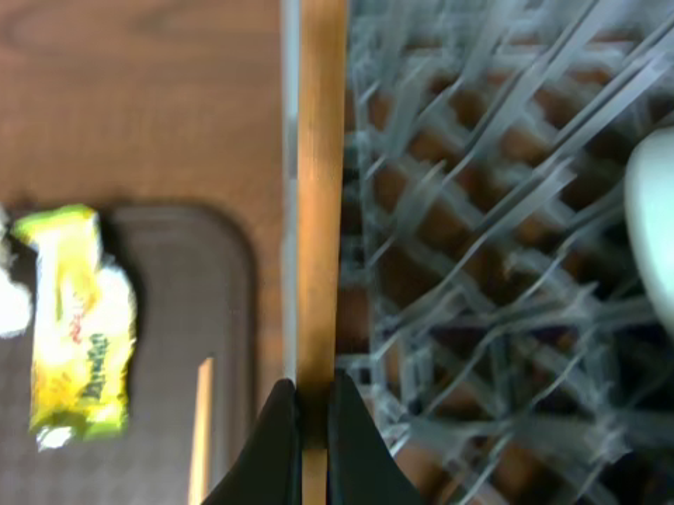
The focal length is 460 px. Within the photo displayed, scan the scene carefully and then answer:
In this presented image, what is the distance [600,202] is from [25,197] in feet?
1.154

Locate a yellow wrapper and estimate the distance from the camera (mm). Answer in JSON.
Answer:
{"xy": [76, 330], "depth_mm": 244}

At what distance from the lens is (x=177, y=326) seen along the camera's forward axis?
25.8cm

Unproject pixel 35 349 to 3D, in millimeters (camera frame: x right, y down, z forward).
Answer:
(-168, 54, 241)

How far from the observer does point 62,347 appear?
0.242 metres

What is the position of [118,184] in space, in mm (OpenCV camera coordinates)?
(-142, -44, 285)

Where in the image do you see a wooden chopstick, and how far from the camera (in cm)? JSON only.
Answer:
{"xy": [322, 183], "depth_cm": 7.6}

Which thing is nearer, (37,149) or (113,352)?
(113,352)

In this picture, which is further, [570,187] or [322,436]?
[570,187]

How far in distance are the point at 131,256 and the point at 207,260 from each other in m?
0.047

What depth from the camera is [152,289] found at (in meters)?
0.264

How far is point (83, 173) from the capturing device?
0.939 feet

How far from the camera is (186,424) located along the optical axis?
0.800 ft

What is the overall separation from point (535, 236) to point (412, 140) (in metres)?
0.092

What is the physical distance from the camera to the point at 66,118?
29.7cm

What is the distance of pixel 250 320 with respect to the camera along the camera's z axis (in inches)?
10.28

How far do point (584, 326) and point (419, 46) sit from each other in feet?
0.650

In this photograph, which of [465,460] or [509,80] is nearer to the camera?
[465,460]

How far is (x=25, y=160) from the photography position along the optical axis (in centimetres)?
28.7

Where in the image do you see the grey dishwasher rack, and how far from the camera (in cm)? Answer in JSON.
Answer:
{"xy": [475, 167], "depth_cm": 28.2}
